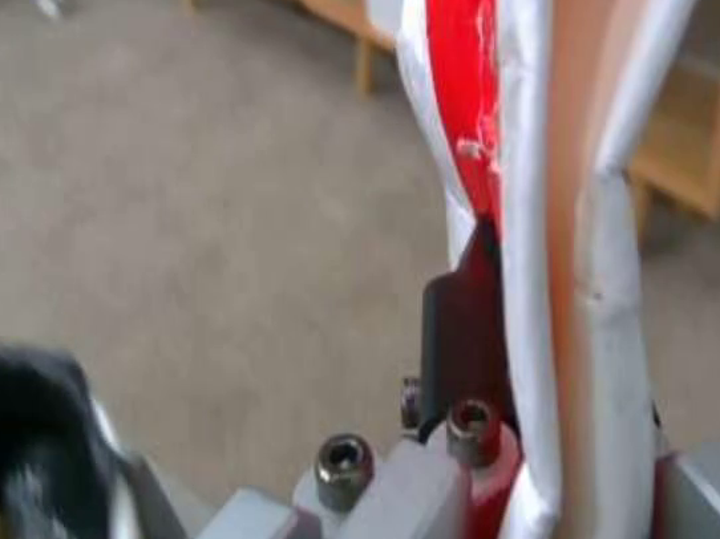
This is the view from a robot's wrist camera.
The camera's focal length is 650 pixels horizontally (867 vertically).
Which one's further back, the spot at (694, 373) or the spot at (364, 114)? The spot at (364, 114)
i need the depth for the spot at (348, 132)
(Unit: m) 1.40 m
For this photo, is the spot at (218, 309) or the spot at (383, 178) closer to the camera? The spot at (218, 309)
